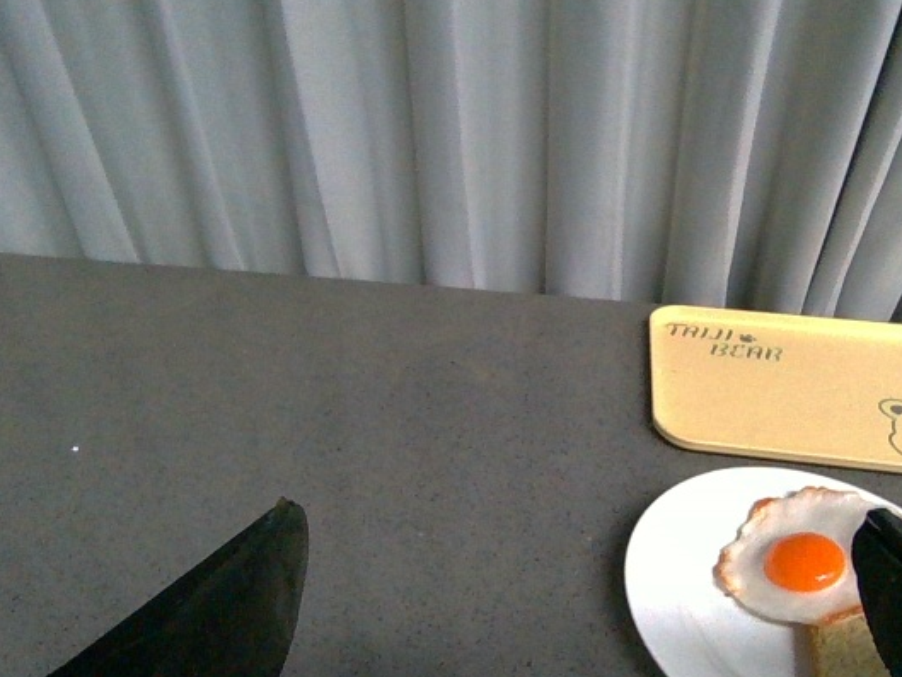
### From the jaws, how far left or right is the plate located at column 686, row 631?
Right: 8.2 cm

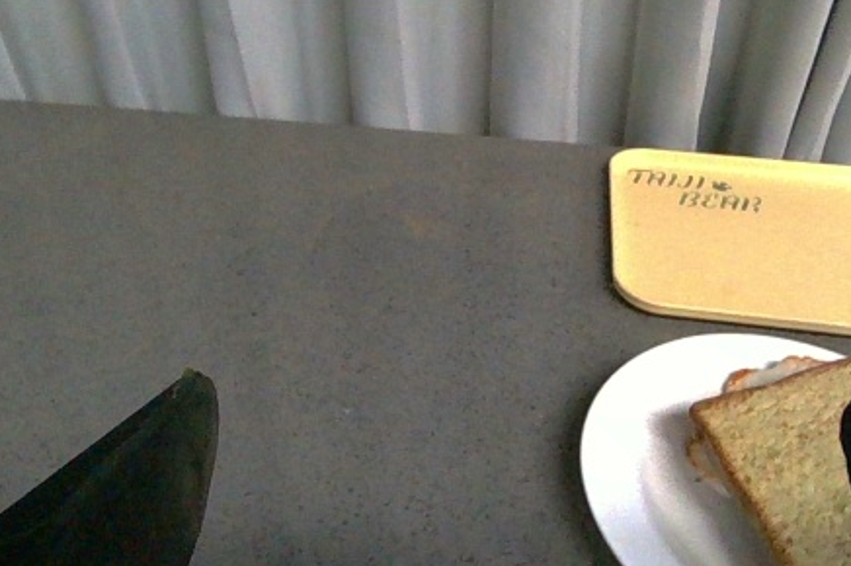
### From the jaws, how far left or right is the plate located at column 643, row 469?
Right: 8.4 cm

